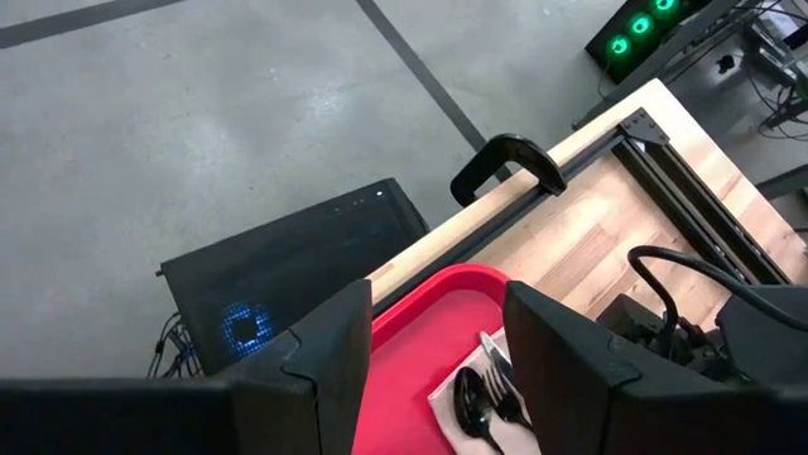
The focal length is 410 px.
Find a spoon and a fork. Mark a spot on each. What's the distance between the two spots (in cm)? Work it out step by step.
Spoon: pixel (472, 402), depth: about 35.1 cm
Fork: pixel (503, 396), depth: about 37.7 cm
Gap across the image: about 3.3 cm
Depth gap = 37.7 - 35.1 = 2.6 cm
Distance = sqrt(gap across the image^2 + depth gap^2) = sqrt(3.3^2 + 2.6^2) = 4.2 cm
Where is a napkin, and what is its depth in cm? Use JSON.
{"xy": [511, 436], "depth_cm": 36.8}
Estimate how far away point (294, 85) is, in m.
1.440
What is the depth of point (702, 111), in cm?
182.9
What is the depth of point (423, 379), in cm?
37.0
